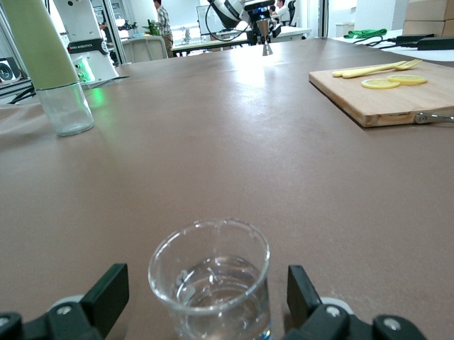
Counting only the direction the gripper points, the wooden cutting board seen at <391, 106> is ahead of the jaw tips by 204 mm.
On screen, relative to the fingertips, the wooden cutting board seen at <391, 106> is higher.
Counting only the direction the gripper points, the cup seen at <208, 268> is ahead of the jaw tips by 8 mm.
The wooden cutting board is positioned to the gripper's right.
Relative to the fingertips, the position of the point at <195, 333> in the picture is lower.
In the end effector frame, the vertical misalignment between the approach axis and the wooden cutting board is 121 mm up.
